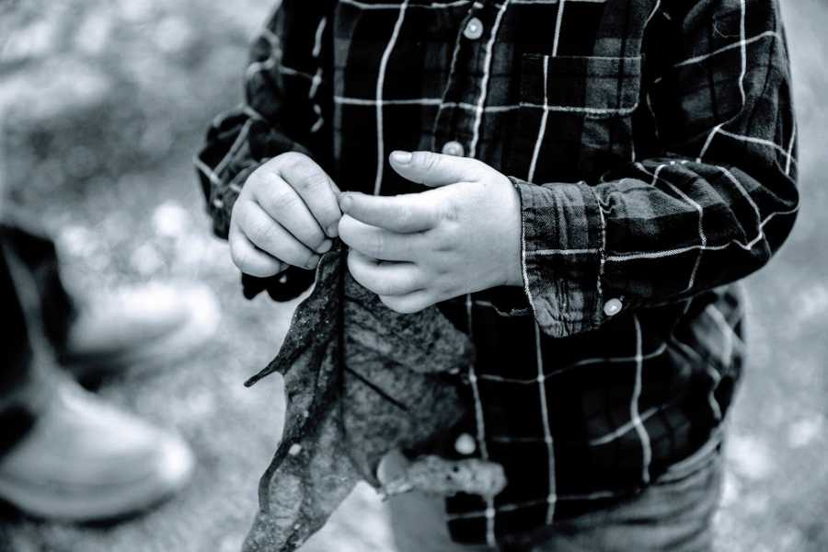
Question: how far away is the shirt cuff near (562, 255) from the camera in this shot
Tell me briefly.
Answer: 0.594 meters, roughly.

